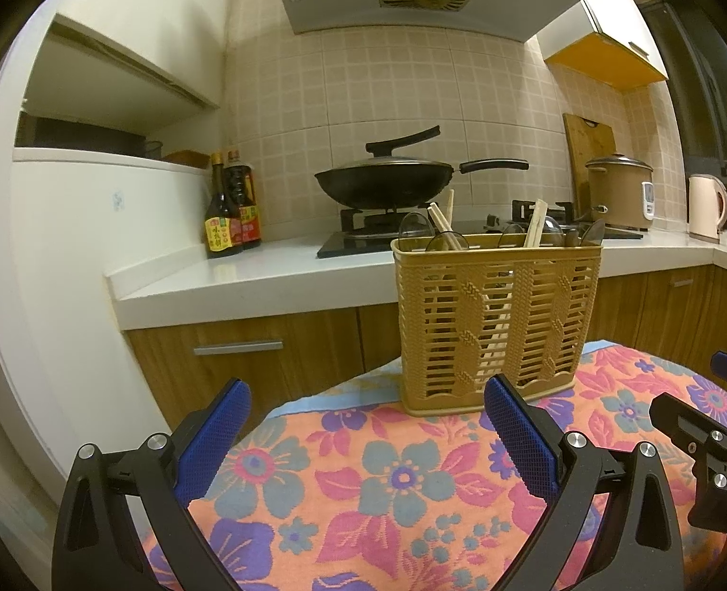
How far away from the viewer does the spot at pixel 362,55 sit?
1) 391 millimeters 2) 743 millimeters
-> 2)
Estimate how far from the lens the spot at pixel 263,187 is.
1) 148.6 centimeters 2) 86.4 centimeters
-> 2)
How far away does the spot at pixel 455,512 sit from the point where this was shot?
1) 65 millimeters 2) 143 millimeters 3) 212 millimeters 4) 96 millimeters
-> 2)
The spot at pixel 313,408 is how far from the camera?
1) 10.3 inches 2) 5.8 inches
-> 1)
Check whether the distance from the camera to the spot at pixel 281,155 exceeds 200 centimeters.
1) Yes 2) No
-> 2)
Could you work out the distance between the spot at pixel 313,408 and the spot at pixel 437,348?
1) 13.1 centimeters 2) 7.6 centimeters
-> 1)
